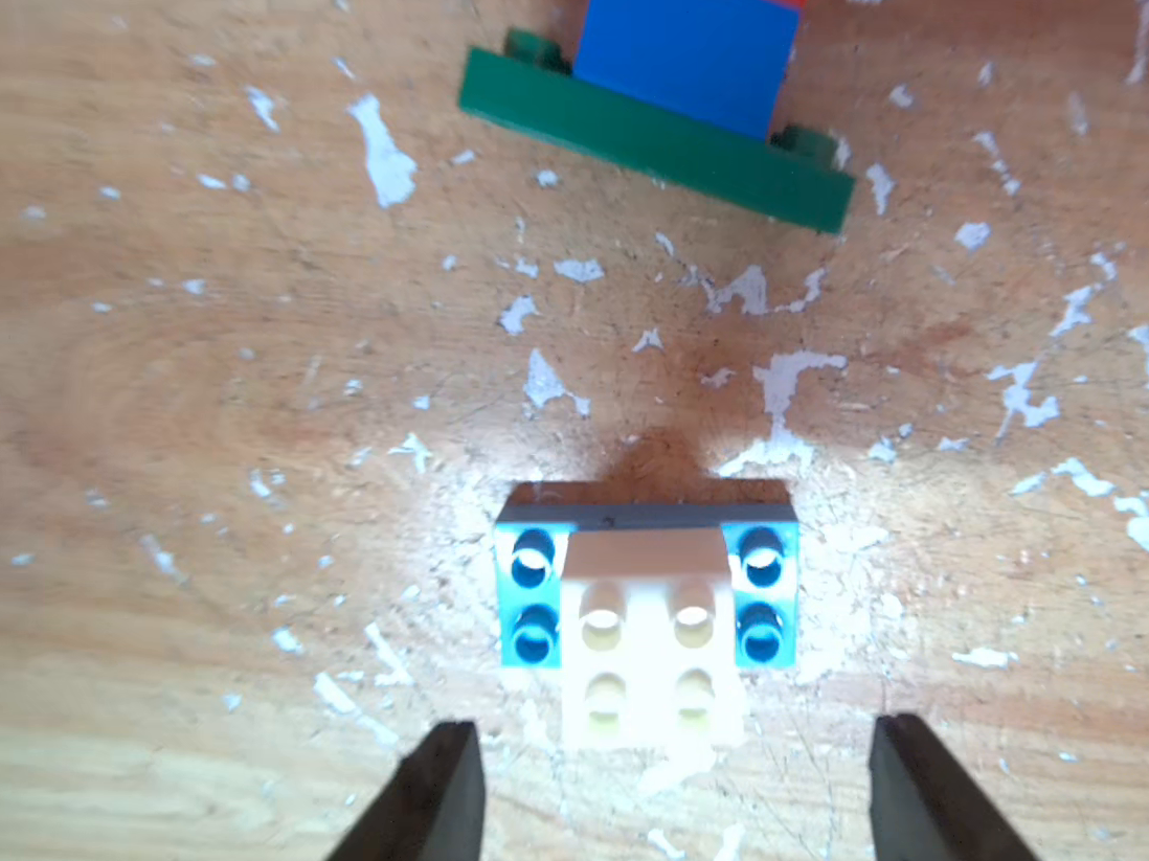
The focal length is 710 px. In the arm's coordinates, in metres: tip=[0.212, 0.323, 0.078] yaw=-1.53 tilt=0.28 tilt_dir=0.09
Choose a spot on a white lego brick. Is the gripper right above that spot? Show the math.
White lego brick: at (652, 657)
Going straight down, the gripper lands at: (683, 626)
Gap right in the picture ~ -0.005 m
Gap up in the picture ~ -0.006 m
Picture right, in the arm's axes = (cos(yaw), sin(yaw)) = (cos(-1.53), sin(-1.53)) = (0.041, -0.999)
Picture up, in the arm's axes = (-sin(yaw), cos(yaw)) = (0.999, 0.041)
Move = gap right * picture right + gap up * picture up = -0.005 * (0.041, -0.999) + (-0.006) * (0.999, 0.041) = (-0.006, 0.005) m
Goal = tip + move = (0.212, 0.323) + (-0.006, 0.005) = (0.206, 0.328) m
Distance to move = sqrt((-0.006)**2 + 0.005**2) = 0.008 m
Lined up (within 0.02 m)? 0.008 < 0.02, so yes
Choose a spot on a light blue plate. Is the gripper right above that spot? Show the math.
Light blue plate: at (532, 601)
Going straight down, the gripper lands at: (683, 626)
Gap right in the picture ~ -0.031 m
Gap up in the picture ~ -0.008 m (measured in the arm's xy plane; from this camera angle, the point appears above the landing spot)
Picture right, in the arm's axes = (cos(yaw), sin(yaw)) = (cos(-1.53), sin(-1.53)) = (0.041, -0.999)
Picture up, in the arm's axes = (-sin(yaw), cos(yaw)) = (0.999, 0.041)
Move = gap right * picture right + gap up * picture up = -0.031 * (0.041, -0.999) + (-0.008) * (0.999, 0.041) = (-0.009, 0.031) m
Goal = tip + move = (0.212, 0.323) + (-0.009, 0.031) = (0.203, 0.354) m
Distance to move = sqrt((-0.009)**2 + 0.031**2) = 0.032 m
Lined up (within 0.02 m)? 0.032 >= 0.02, so no
